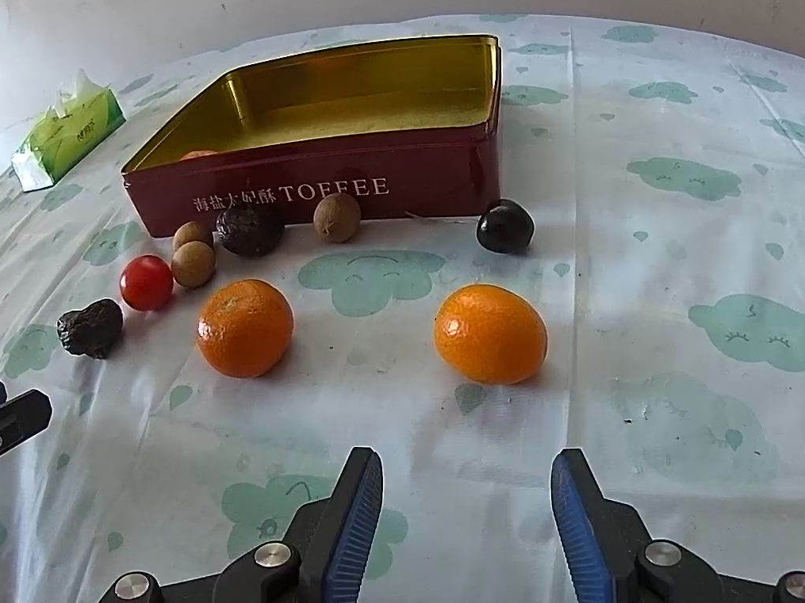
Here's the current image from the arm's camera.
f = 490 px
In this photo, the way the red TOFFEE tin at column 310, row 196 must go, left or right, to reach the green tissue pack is left.
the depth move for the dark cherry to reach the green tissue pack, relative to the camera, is farther
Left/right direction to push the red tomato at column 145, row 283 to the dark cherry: right.
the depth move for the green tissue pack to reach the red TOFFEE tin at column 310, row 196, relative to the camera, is closer
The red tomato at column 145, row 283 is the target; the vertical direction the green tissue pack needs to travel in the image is down.
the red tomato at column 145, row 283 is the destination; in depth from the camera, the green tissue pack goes closer
